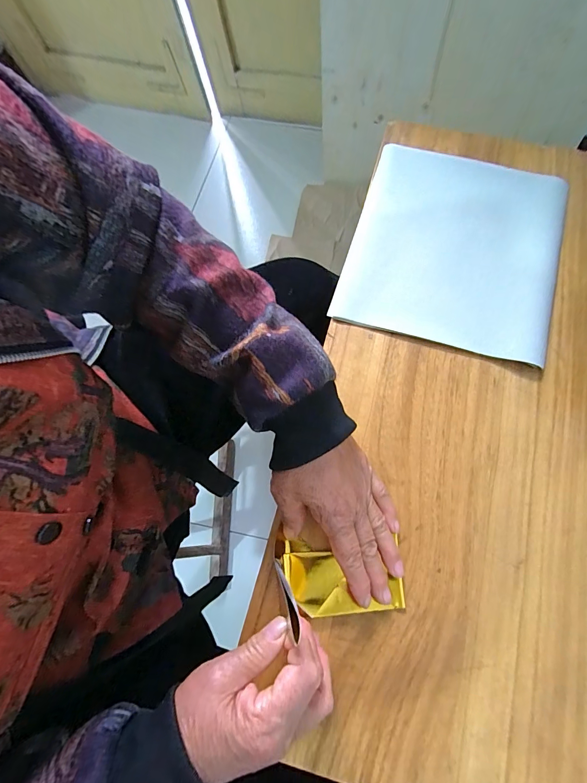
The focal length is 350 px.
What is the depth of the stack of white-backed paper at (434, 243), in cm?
40.0
